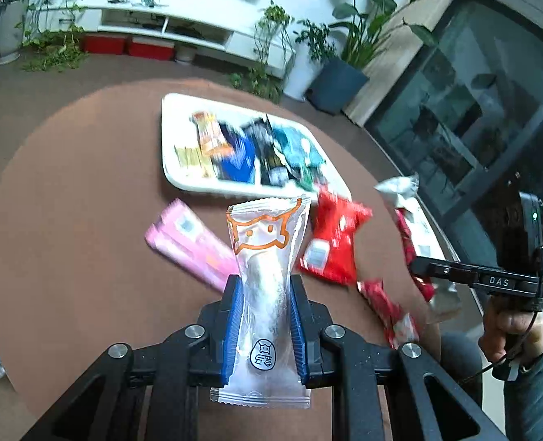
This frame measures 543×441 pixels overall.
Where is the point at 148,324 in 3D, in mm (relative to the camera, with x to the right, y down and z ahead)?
(-97, 83, 173)

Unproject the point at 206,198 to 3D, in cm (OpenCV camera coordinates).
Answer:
(-7.5, -2.5, 28.7)

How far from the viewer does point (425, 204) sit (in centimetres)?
217.6

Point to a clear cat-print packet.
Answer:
(266, 267)

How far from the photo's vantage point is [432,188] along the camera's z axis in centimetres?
225.7

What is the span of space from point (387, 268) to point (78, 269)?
402mm

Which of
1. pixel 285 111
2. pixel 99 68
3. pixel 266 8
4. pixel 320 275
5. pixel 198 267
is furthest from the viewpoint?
pixel 266 8

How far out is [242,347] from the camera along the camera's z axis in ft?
0.331

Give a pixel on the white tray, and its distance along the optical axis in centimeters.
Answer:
(173, 168), 24.4 centimeters

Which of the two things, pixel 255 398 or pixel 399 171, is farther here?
pixel 399 171

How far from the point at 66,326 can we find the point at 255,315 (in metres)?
0.154

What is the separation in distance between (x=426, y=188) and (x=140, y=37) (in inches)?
113.65

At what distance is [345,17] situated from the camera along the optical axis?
132.3 centimetres

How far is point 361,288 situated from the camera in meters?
0.311

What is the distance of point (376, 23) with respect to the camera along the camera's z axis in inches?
60.96

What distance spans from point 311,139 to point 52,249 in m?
0.407

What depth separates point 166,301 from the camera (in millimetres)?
193

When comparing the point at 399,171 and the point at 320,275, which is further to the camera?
the point at 399,171

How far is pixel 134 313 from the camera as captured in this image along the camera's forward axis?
0.172 m
